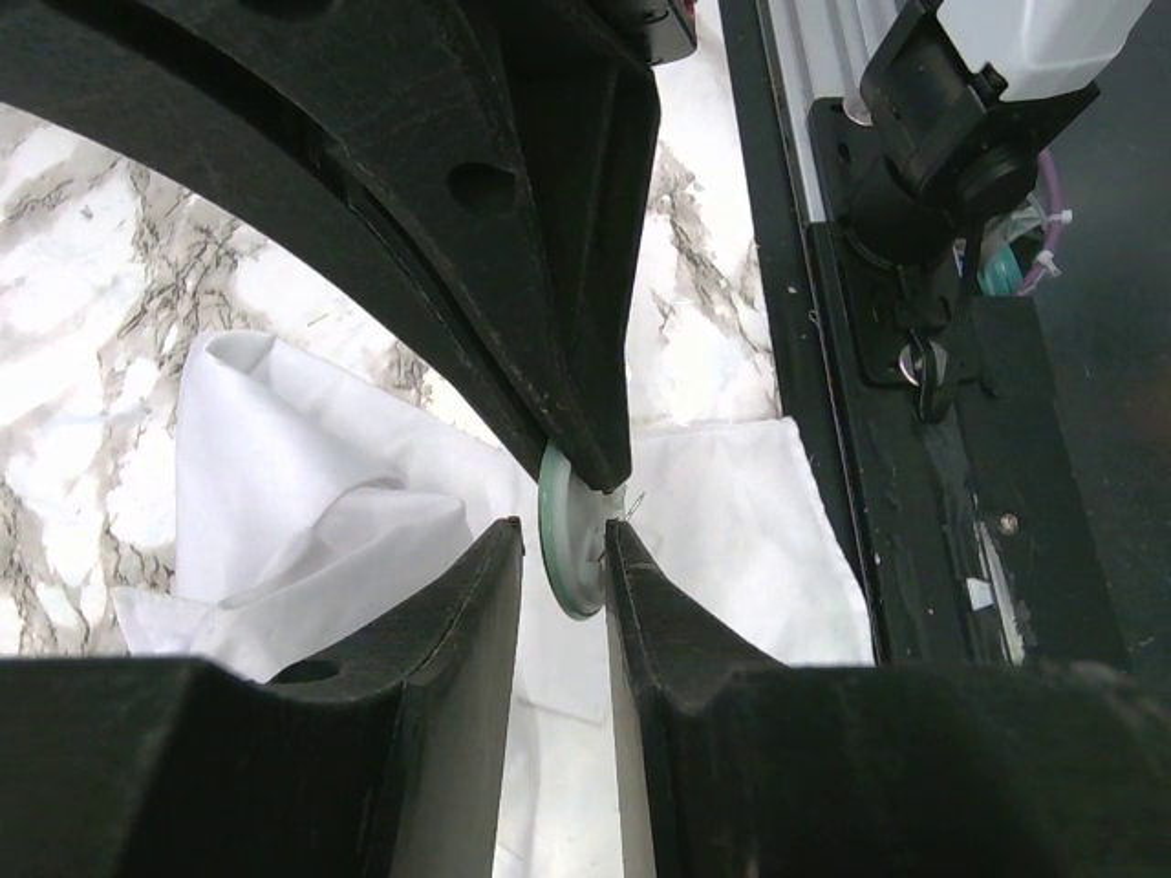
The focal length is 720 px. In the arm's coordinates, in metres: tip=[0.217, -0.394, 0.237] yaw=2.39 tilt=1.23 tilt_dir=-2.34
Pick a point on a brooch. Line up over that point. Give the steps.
Brooch: at (571, 549)
Where the gripper would land: (559, 537)
Offset right in the picture ~ 0.003 m
Offset up in the picture ~ -0.006 m
Picture right, in the arm's axes = (cos(yaw), sin(yaw)) = (cos(2.39), sin(2.39)) = (-0.731, 0.683)
Picture up, in the arm's axes = (-sin(yaw), cos(yaw)) = (-0.683, -0.731)
Move = offset right * picture right + offset up * picture up = 0.003 * (-0.731, 0.683) + (-0.006) * (-0.683, -0.731) = (0.002, 0.006) m
Goal = tip + move = (0.217, -0.394) + (0.002, 0.006) = (0.219, -0.388) m
Length of the move = sqrt(0.002**2 + 0.006**2) = 0.006 m
Lined up to begin with (within 0.02 m)? 0.006 < 0.02, so yes
